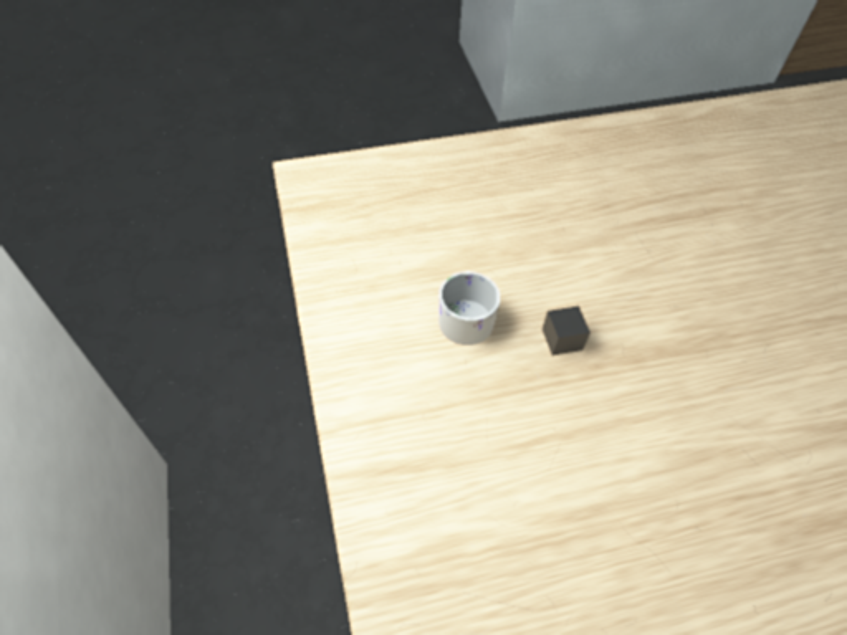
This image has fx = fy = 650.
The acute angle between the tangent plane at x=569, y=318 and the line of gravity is 90°.
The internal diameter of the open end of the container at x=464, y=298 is 1.8 inches.
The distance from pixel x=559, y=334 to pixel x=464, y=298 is 3.6 inches.
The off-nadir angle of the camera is 35°.
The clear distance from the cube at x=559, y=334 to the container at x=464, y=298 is 1.6 inches.
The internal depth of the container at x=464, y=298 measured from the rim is 1.4 inches.
